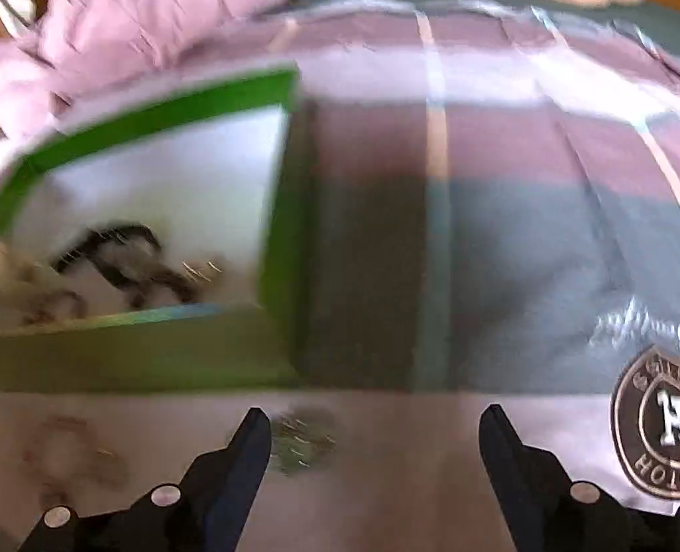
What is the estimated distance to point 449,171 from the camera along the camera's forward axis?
0.889ft

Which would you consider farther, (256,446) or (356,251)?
(356,251)

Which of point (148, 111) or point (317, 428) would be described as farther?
point (148, 111)

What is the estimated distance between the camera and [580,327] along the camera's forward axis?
184 mm

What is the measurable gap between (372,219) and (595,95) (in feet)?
0.932

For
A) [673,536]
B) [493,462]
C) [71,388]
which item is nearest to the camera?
[673,536]

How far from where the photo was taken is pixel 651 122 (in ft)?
0.946

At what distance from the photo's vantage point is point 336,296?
219 mm

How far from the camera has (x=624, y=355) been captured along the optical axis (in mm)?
170

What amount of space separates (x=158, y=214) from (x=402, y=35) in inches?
14.79

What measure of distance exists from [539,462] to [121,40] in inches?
26.13

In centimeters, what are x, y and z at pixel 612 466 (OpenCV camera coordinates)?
(12.3, 8.5, 14.0)

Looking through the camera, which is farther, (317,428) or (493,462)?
(317,428)

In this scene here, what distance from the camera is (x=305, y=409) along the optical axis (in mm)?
181

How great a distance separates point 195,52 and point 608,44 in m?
0.603

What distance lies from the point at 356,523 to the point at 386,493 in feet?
0.061

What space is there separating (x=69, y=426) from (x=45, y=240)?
19.8 cm

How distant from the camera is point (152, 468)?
17.3 cm

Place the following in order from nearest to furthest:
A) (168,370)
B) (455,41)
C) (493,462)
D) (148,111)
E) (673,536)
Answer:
(673,536), (493,462), (168,370), (148,111), (455,41)

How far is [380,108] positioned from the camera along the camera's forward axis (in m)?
0.337

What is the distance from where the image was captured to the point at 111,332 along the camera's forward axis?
147 millimetres

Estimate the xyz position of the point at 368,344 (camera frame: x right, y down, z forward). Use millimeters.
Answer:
(14, 33, 198)

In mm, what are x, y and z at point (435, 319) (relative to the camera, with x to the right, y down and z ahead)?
(48, 22, 202)
